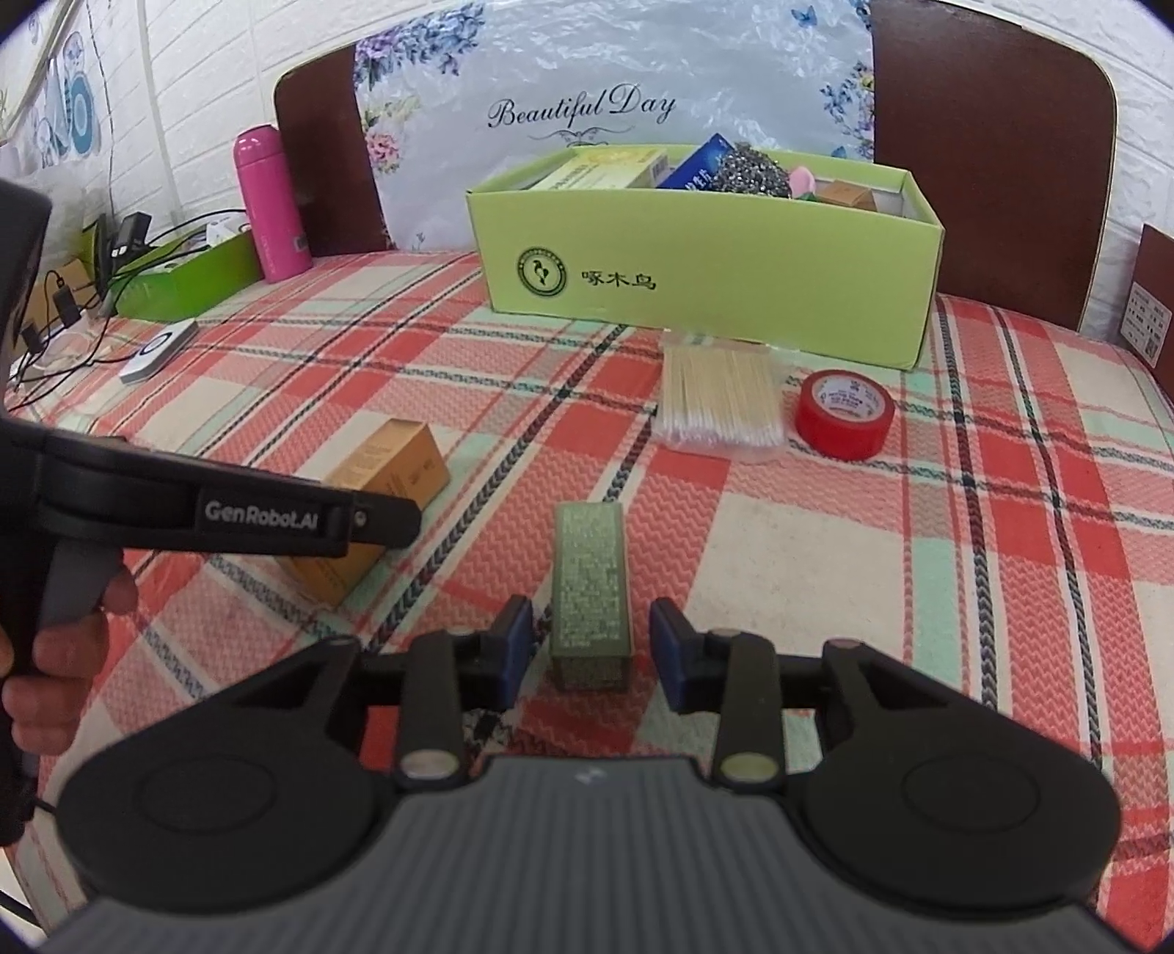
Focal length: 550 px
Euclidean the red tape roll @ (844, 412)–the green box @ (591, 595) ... 15 cm
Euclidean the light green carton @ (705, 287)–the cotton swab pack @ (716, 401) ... 8 cm
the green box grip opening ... 2 cm
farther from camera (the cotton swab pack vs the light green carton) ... the light green carton
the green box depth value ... 15 cm
